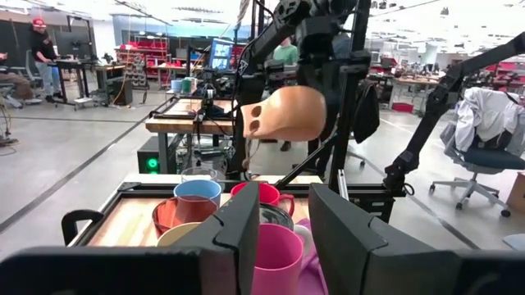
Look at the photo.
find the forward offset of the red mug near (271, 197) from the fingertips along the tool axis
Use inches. 13.1 in
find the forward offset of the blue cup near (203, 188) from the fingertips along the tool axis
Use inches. 12.6 in
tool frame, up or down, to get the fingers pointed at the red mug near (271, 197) down
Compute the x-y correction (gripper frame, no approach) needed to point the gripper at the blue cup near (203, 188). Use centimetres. 11.9 cm left / 16.7 cm down
